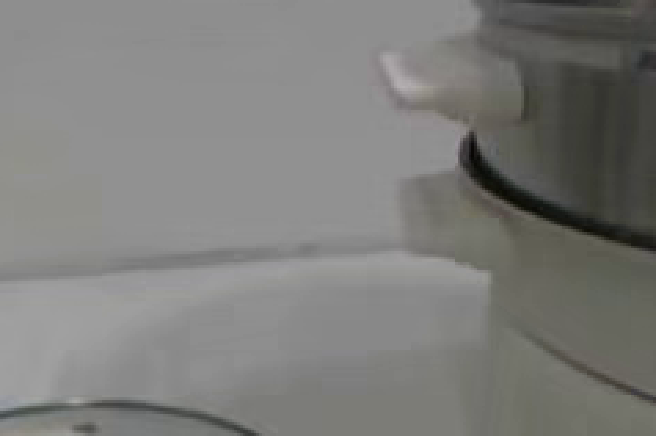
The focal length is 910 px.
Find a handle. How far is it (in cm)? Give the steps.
Location: (450, 78)
Opposite edges: (396, 101), (516, 71)
Span in pixels = √((516 − 396)² + (101 − 71)²) = 124 px
True span ≈ 4.2 cm
Depth = focal length × true span ÷ span in pixels = 910 × 4.2 ÷ 124 = 30.8 cm
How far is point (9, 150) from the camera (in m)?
0.691
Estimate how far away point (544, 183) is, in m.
0.311
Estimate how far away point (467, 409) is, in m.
0.482
